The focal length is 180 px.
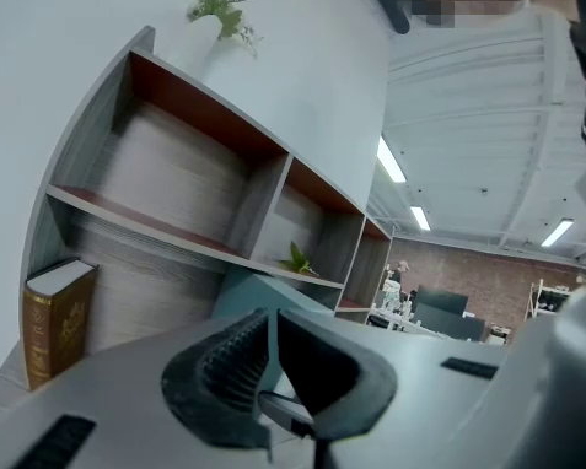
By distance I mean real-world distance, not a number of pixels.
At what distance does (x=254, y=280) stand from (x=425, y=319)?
2365 mm

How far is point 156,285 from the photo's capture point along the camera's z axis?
311mm

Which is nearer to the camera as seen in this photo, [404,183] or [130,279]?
[130,279]

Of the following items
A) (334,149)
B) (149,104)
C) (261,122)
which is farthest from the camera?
(334,149)

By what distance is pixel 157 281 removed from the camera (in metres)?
0.31

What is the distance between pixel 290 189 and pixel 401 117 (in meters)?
2.14

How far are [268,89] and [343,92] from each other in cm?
37.2

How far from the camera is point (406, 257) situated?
4.68 m

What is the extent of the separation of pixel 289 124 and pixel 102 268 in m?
0.56

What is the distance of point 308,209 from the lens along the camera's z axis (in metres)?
0.55

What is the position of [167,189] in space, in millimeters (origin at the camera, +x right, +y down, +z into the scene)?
(-239, -84, 299)

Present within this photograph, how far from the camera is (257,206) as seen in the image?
0.33 m

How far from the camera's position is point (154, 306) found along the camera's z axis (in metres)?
0.31

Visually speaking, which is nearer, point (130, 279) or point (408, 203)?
point (130, 279)

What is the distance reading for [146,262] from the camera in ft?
0.96

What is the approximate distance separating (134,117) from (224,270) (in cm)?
36.8

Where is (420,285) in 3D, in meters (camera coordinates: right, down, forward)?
(1.560, 0.636, 2.055)

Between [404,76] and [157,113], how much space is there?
2060 millimetres

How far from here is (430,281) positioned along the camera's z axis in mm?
4043

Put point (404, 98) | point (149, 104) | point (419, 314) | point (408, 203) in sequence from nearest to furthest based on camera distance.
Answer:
point (149, 104)
point (404, 98)
point (419, 314)
point (408, 203)

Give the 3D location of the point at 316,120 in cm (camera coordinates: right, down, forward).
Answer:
(8.2, -36.0, 52.8)

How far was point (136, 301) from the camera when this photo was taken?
0.29 metres

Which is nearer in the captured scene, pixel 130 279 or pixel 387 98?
pixel 130 279
